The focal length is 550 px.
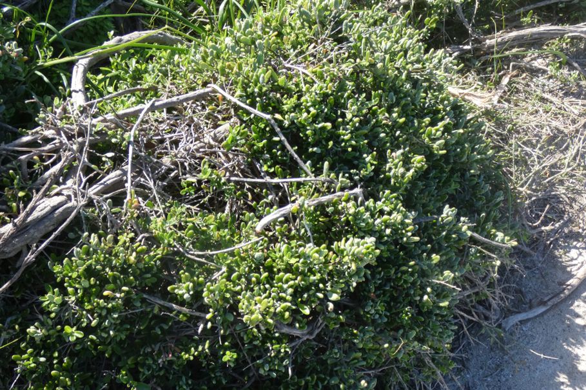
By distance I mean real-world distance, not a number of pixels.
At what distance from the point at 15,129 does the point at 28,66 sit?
427mm

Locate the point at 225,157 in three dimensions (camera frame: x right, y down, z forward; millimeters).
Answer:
(-304, -166, 2490)

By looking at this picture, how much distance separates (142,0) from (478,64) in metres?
2.23

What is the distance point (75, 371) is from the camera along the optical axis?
7.03ft

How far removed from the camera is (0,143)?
257cm

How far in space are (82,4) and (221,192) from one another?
5.22ft

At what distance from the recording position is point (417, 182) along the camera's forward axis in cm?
250

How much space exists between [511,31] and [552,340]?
2126 millimetres

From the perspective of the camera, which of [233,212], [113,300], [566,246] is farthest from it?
[566,246]

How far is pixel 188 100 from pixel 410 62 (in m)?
1.07

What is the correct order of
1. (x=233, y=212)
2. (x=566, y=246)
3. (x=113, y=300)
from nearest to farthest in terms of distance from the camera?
(x=113, y=300) < (x=233, y=212) < (x=566, y=246)

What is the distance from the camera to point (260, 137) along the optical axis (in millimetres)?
2424

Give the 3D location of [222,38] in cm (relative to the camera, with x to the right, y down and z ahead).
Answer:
(-37, -81, 287)

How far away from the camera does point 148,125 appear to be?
253cm

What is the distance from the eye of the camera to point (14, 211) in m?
2.19

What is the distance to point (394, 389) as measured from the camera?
2.55 meters

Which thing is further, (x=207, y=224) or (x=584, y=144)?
(x=584, y=144)

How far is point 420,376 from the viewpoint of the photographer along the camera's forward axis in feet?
8.32

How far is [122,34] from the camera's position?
3.44 meters

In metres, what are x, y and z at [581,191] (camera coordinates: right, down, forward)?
(1.77, -0.02, 3.41)

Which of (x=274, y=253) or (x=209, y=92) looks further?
(x=209, y=92)

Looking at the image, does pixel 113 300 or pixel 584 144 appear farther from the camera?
pixel 584 144

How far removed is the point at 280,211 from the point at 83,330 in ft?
2.93
